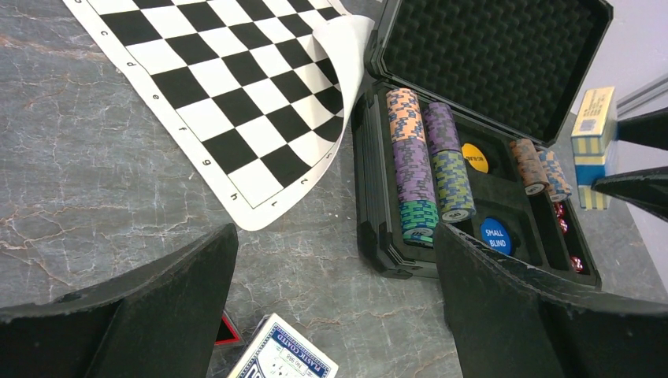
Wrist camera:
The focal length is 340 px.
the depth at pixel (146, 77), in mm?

297

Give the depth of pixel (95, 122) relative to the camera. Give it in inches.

10.3

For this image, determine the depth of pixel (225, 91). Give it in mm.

331

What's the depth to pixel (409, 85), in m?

0.394

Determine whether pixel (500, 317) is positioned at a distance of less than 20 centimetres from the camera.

yes

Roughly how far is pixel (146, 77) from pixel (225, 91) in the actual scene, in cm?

6.8

